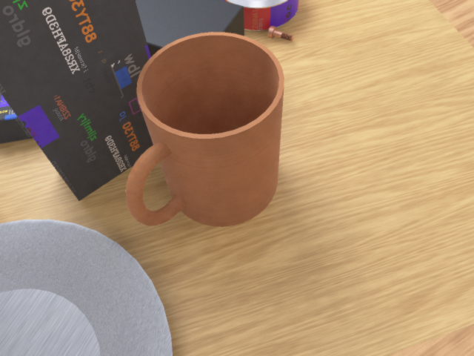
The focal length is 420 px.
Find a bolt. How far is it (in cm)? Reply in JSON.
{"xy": [278, 34], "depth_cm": 41.7}
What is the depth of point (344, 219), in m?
0.313
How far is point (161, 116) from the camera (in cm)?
29.5
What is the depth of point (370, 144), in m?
0.349
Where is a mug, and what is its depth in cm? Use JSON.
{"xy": [210, 103], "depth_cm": 32.4}
